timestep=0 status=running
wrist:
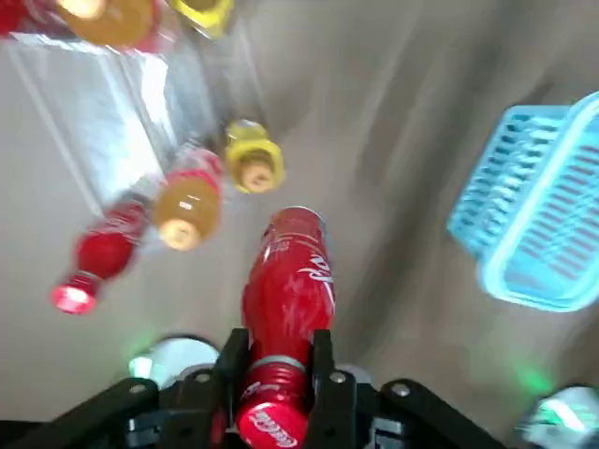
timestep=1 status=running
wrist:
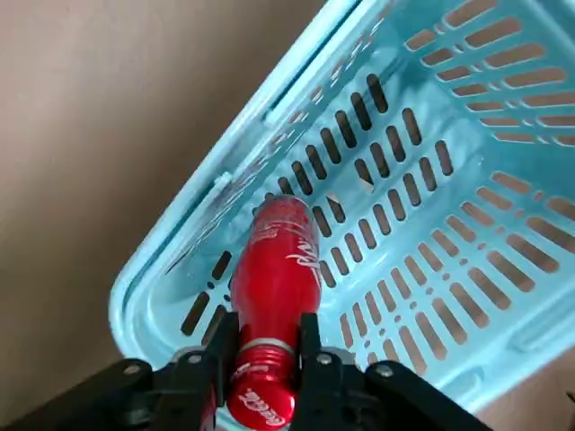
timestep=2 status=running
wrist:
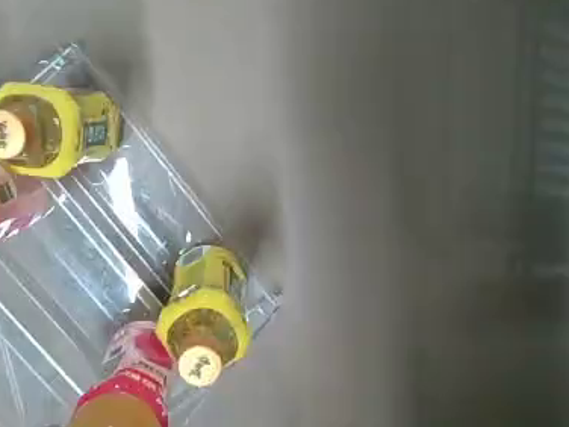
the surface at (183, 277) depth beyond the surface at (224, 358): 11.7 centimetres
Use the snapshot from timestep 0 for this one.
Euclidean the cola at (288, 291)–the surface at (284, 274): 1.1 centimetres
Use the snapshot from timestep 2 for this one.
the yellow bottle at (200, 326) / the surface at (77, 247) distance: 22.6 centimetres
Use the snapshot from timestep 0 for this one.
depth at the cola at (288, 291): 16.2 centimetres
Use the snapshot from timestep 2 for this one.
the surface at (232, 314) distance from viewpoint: 41.6 centimetres
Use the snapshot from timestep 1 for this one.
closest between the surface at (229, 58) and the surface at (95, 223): the surface at (229, 58)
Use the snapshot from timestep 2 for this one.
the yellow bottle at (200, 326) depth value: 40.0 centimetres
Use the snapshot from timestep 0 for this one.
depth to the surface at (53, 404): 71.2 centimetres
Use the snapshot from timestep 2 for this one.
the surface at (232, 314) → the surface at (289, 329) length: 19.5 centimetres
